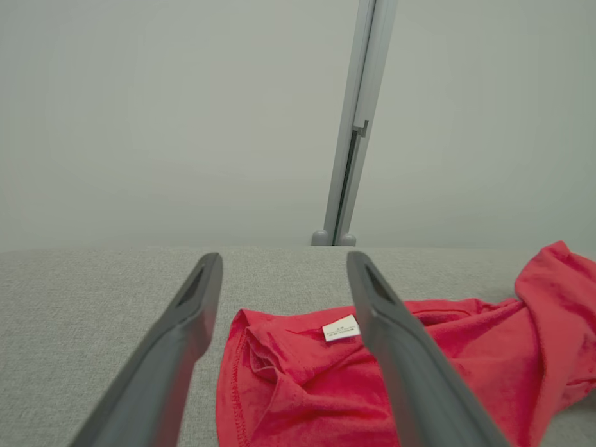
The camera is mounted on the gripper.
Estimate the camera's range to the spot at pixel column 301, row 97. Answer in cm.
64.8 centimetres
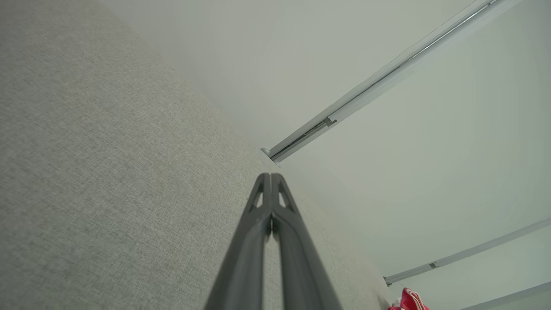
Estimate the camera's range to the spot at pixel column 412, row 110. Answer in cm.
69.7 centimetres
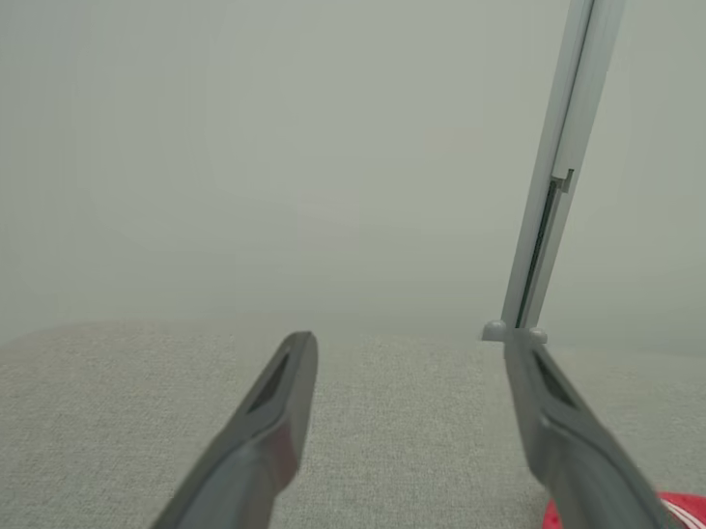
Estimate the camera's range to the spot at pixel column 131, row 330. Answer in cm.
47.3 centimetres
